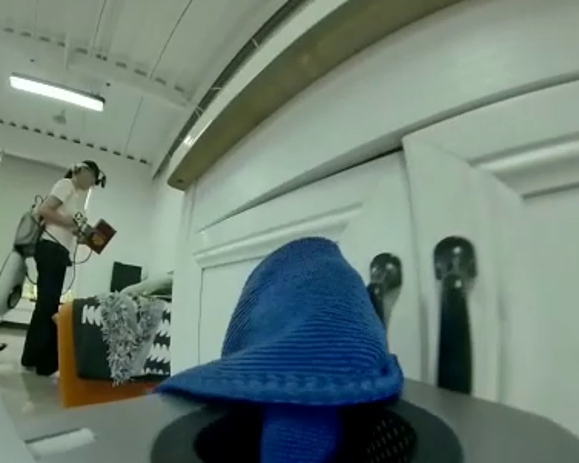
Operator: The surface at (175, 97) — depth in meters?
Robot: 2.38
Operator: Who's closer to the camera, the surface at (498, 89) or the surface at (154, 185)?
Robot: surface at (498, 89)
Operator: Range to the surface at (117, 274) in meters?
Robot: 2.69
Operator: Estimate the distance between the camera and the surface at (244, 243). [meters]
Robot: 0.21
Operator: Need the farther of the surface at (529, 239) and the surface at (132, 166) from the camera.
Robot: surface at (132, 166)
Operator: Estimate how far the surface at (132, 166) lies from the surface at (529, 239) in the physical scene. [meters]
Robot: 4.61
